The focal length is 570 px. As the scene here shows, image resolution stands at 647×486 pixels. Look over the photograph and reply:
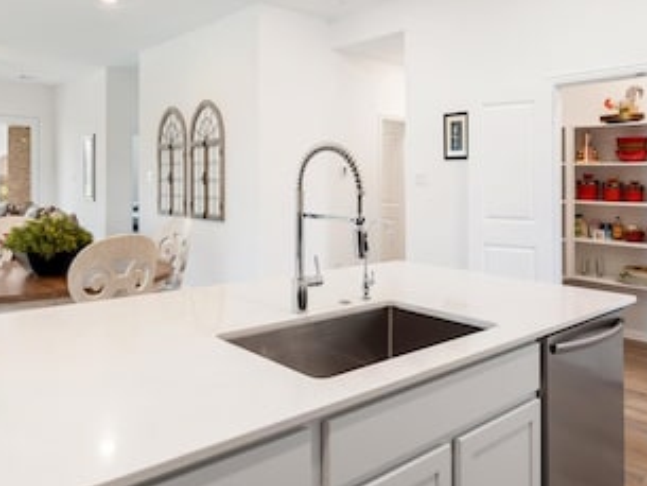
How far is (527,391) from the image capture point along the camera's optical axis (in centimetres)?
174

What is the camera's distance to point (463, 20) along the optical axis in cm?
448

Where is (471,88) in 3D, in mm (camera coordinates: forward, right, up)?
(4475, 1165, 1252)

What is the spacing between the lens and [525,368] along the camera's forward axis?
1714mm

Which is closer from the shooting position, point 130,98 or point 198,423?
point 198,423

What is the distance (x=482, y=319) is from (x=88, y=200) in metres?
7.69

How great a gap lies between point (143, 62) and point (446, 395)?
254 inches

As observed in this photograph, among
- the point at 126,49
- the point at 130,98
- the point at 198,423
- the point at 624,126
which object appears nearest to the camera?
the point at 198,423

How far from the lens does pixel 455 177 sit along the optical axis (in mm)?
4699

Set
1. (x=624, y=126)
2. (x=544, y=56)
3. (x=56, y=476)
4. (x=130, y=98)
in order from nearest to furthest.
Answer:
1. (x=56, y=476)
2. (x=544, y=56)
3. (x=624, y=126)
4. (x=130, y=98)

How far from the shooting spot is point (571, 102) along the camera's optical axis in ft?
17.1

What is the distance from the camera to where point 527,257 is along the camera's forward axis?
4254mm

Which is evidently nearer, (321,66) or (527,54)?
(527,54)

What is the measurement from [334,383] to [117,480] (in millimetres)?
508

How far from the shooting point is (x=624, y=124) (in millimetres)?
4718

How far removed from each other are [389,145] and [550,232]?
267 centimetres

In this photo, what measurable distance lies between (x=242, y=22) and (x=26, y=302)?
3.53m

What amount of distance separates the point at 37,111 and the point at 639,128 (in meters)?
8.90

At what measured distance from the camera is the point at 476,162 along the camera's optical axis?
444 centimetres

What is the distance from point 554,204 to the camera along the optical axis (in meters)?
4.10

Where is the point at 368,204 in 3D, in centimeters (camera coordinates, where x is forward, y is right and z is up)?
(617, 46, 45)

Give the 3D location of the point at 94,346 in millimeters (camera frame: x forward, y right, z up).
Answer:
(1425, -576, -250)
